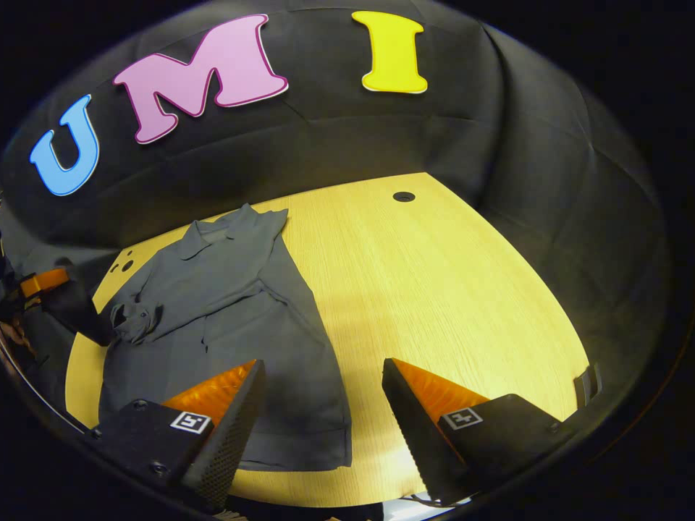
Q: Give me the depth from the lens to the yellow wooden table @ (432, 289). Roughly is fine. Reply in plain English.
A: Roughly 33 centimetres from the viewpoint.
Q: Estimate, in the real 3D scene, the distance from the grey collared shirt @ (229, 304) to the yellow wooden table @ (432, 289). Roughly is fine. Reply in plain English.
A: Somewhere around 32 centimetres.
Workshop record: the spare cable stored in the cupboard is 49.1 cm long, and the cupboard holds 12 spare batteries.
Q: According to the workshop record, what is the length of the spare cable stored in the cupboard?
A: The spare cable is recorded as being 49.1 cm long.
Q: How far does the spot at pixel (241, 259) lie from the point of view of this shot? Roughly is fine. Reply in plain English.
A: Approximately 42 centimetres.
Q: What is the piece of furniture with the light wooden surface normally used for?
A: It is normally used as a flat surface on which to place objects or carry out work.
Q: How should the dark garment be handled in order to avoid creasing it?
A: It should be grasped gently by its edges and smoothed flat before it is folded.
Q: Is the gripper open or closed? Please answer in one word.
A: Open
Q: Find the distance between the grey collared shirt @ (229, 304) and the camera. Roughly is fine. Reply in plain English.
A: Approximately 33 centimetres.
